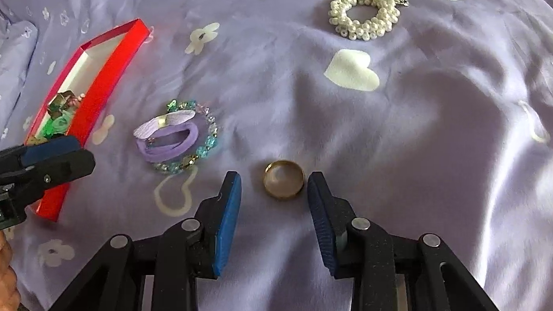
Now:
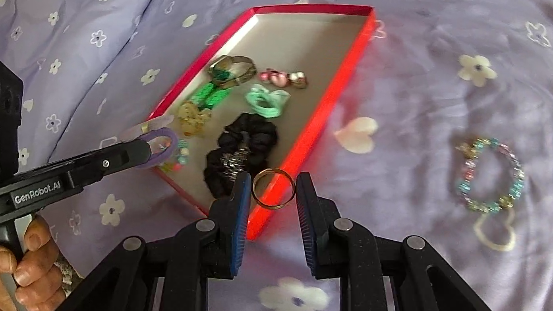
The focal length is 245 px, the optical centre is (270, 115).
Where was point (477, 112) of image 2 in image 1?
[190, 79]
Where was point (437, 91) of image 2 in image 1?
[162, 74]
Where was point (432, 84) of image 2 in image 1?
[158, 69]
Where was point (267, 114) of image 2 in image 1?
[61, 131]
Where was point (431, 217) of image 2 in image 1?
[127, 186]
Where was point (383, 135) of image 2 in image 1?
[115, 125]
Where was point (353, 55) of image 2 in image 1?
[111, 67]
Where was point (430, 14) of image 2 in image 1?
[188, 3]
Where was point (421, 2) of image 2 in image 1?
out of view
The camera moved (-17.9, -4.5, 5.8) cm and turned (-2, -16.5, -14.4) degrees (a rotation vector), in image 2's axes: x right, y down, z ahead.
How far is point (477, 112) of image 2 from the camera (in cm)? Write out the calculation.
In image 1: (190, 79)
Lens distortion: too large to triangulate
Depth ≈ 15.5 cm
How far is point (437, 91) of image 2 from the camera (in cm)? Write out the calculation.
In image 1: (162, 74)
Lens distortion: too large to triangulate
Depth ≈ 18.6 cm
